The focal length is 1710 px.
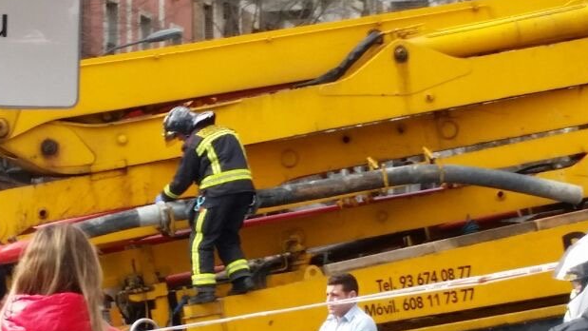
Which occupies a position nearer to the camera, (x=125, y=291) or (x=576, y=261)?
(x=576, y=261)

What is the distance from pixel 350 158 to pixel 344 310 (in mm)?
3568

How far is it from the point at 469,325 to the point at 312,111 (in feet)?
6.58

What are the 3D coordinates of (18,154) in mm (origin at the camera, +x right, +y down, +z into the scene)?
(-2048, -82, 12603)

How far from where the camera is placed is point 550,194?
1321 centimetres

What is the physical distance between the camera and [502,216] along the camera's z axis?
44.8 ft

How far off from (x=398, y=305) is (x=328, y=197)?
97cm

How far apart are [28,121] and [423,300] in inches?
128

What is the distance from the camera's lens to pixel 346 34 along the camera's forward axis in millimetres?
13420

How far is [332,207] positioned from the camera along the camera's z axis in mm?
13315

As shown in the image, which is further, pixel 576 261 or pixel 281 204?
pixel 281 204

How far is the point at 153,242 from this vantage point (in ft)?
42.8

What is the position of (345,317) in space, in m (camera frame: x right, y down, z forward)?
(0.30, 0.88, 9.96)

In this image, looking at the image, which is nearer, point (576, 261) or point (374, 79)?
point (576, 261)

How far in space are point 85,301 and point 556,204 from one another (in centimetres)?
946

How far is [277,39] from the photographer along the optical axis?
1327cm

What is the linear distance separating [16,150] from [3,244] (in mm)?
707

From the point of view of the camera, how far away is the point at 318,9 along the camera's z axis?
4197 centimetres

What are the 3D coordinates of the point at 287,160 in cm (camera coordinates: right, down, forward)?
(-5, -4, 1327)

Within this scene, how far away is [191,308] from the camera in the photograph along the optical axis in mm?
12517

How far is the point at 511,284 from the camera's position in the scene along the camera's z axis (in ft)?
42.7
